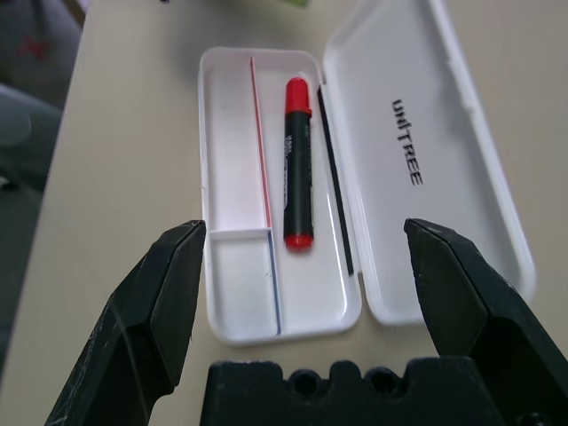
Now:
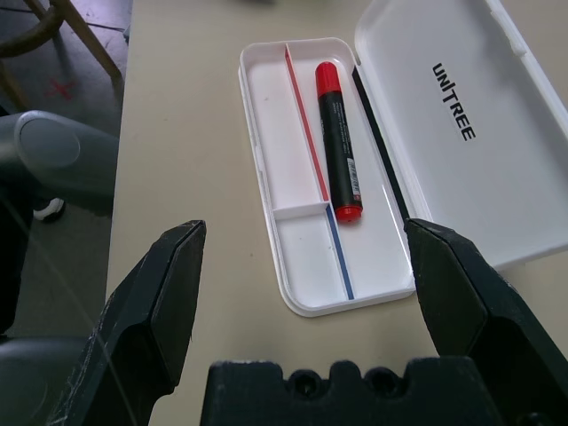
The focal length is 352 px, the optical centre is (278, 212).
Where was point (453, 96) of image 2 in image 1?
[408, 137]
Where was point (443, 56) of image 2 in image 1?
[402, 92]
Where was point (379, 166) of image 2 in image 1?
[330, 194]
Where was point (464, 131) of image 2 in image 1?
[413, 175]
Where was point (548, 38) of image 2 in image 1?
[517, 79]
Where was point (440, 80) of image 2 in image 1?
[398, 117]
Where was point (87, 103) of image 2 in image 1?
[61, 69]
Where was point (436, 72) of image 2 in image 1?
[395, 108]
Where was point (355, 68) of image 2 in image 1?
[319, 88]
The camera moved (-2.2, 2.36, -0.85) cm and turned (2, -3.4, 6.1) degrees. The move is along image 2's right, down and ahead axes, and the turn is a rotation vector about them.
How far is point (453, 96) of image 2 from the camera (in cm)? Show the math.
Match in image 1: (408, 137)
Lens distortion: small
Without the rotation = (408, 137) rotated by (-2, 3.4, -6.1) degrees = (423, 133)
Parallax in y = 133 − 96 = 37 px
Pixels from centre = 133 − 212 = -79 px
Depth = (focal length × move down − pixels from centre × move ahead) / parallax = (352 × 2.36 − (-79) × (-0.85)) / 37 = (830.72 − 67.15) / 37 = 763.57 / 37 = 20.6 cm
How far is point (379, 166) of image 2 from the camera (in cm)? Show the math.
Match in image 1: (330, 194)
Lens distortion: small
Without the rotation = (330, 194) rotated by (-2, 3.4, -6.1) degrees = (350, 200)
Parallax in y = 200 − 166 = 34 px
Pixels from centre = 200 − 212 = -12 px
Depth = (focal length × move down − pixels from centre × move ahead) / parallax = (352 × 2.36 − (-12) × (-0.85)) / 34 = (830.72 − 10.2) / 34 = 820.52 / 34 = 24.1 cm
